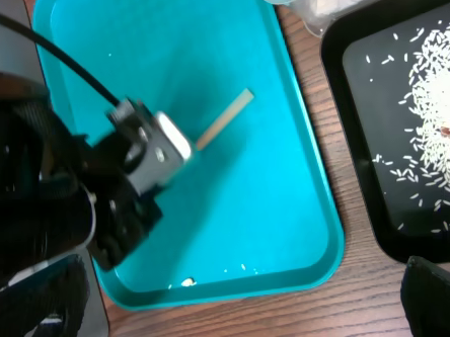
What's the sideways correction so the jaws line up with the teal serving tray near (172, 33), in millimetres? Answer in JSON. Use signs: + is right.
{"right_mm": -77}
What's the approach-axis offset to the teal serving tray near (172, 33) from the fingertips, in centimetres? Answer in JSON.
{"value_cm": 29.5}
